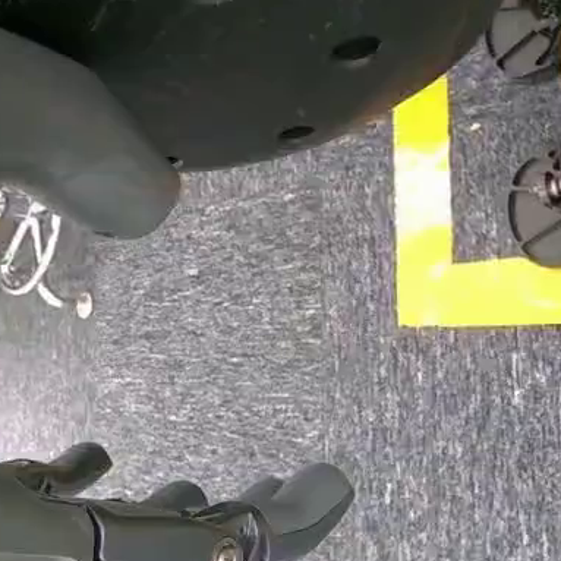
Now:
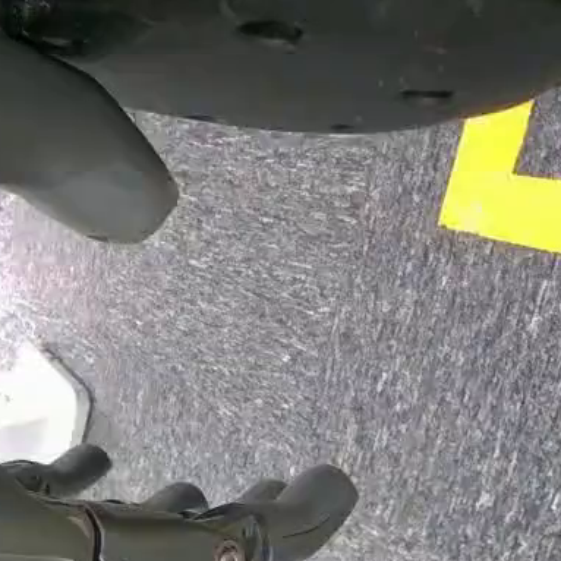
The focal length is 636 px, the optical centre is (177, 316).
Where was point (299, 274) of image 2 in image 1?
[279, 404]
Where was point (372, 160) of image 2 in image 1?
[321, 282]
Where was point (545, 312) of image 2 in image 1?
[524, 384]
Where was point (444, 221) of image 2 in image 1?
[403, 322]
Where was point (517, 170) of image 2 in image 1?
[455, 260]
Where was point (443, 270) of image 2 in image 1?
[415, 367]
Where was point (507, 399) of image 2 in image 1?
[517, 479]
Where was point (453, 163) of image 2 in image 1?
[395, 267]
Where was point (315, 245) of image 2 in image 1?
[288, 372]
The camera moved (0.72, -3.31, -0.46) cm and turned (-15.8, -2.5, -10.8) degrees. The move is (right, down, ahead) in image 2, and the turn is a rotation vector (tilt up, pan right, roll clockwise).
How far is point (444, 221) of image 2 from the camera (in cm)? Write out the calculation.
In image 1: (403, 322)
Lens distortion: small
Corrected for the turn = (403, 322) rotated by (15.8, 2.5, 10.8) degrees = (453, 190)
Disparity in y = 190 - 221 = -31 px
Pixels from centre = 190 - 316 = -126 px
Depth = (focal length * move down - pixels from centre * move ahead) / disparity = (636 * (-3.31) - (-126) * (-0.46)) / (-31) = (-2105.16 - 57.96) / (-31) = -2163.12 / (-31) = 69.8 cm
